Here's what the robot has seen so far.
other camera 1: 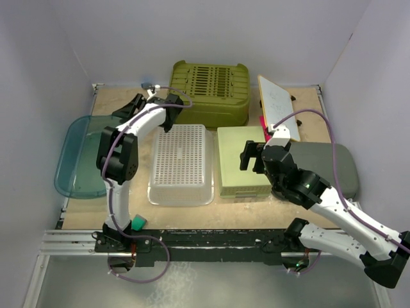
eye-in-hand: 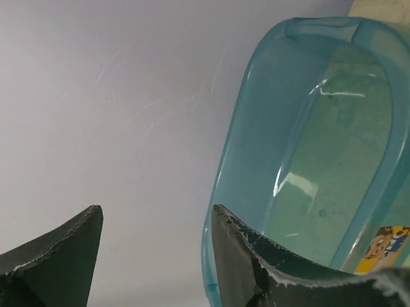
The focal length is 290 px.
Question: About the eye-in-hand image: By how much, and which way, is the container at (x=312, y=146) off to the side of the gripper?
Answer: Right 6.9 inches

